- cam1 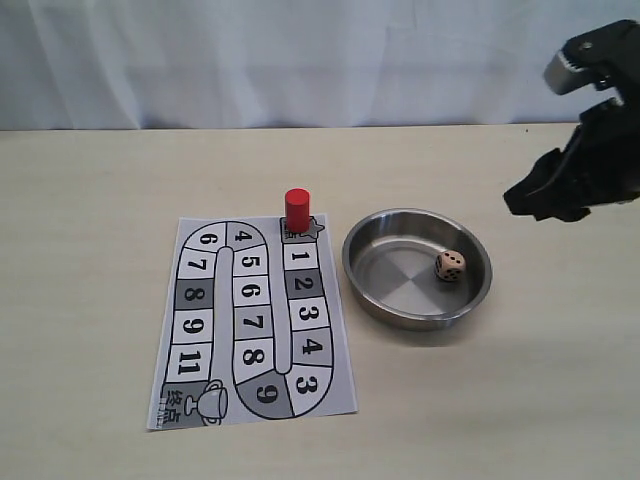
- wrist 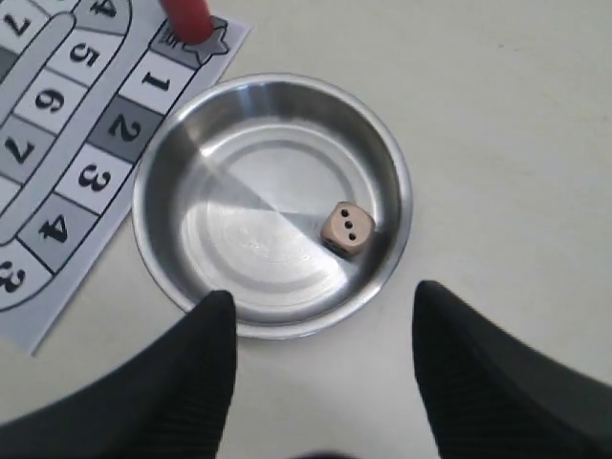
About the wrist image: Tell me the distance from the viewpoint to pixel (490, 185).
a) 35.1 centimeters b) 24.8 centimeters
a)
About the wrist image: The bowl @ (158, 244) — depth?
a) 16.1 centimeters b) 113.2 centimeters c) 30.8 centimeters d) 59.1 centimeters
c)
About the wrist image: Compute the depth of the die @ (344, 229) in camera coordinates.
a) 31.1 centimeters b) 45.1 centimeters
a)
